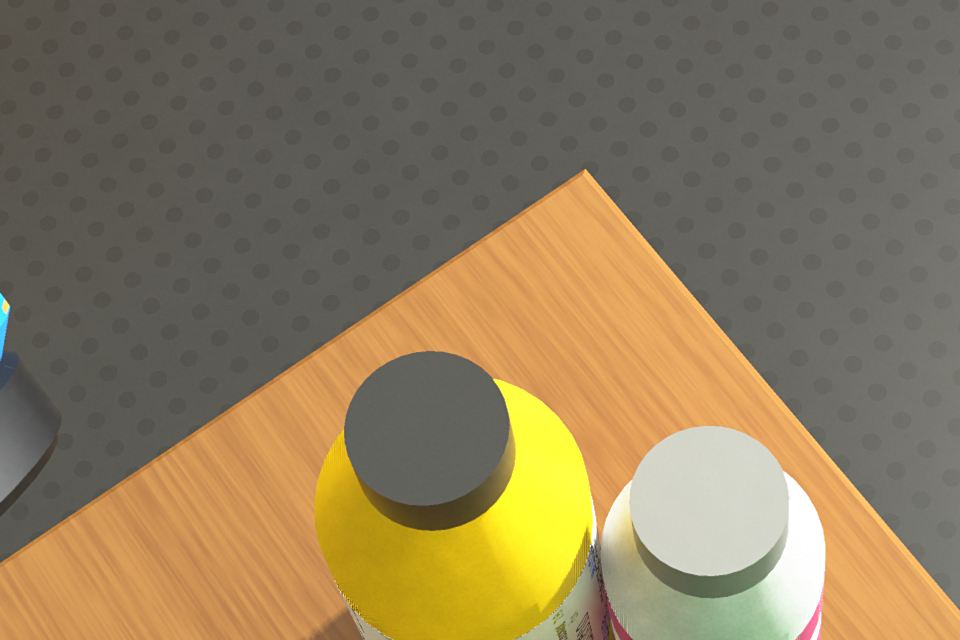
The estimated depth of the bottle near [713, 545] from the camera is 17.7 inches.
Of the spot at pixel [837, 297] and the spot at pixel [347, 531], the camera is farther from the spot at pixel [837, 297].
distance from the spot at pixel [837, 297] to the bottle near [713, 545] is roughly 36.1 inches
